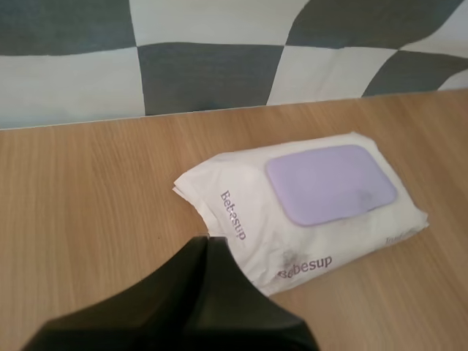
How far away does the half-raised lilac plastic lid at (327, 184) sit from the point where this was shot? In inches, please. 9.9 in, roughly.
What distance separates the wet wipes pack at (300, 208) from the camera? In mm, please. The camera is 235 mm from the wet wipes pack at (300, 208).
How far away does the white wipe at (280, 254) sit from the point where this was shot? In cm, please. Looks like 22.7 cm.
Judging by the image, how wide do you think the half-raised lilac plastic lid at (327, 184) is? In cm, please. About 6.8 cm.
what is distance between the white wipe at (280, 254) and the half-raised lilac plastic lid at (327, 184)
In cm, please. Around 7.4 cm.
